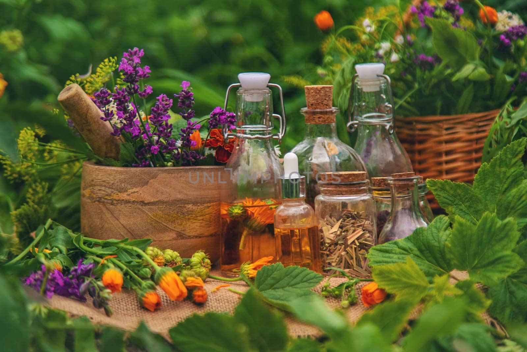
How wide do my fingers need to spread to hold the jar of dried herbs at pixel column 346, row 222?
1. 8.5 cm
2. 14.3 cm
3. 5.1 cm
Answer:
3
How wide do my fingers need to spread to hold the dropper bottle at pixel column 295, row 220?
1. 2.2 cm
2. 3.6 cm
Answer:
2
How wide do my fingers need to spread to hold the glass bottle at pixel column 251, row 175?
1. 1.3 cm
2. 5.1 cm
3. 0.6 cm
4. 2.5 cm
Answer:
2
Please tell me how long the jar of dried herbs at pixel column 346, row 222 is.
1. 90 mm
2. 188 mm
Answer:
1
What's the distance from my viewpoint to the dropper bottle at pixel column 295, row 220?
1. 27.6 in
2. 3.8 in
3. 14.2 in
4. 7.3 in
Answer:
1
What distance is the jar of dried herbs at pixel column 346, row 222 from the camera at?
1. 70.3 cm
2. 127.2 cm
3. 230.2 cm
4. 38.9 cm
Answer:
1
